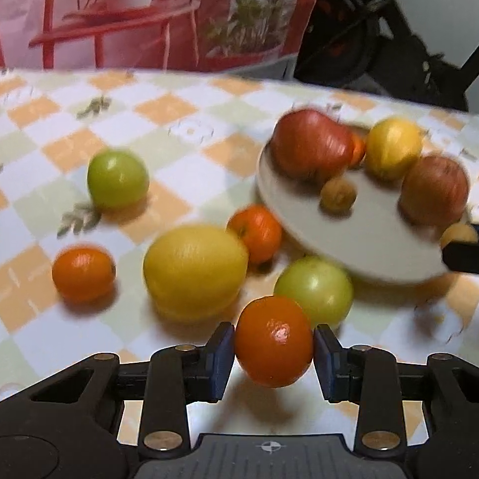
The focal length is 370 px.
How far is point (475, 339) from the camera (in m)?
0.25
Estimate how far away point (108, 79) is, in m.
0.40
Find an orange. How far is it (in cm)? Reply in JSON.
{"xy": [273, 342], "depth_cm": 14.7}
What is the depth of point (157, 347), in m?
0.20
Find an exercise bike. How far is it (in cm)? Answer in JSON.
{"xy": [396, 60], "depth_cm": 115.6}
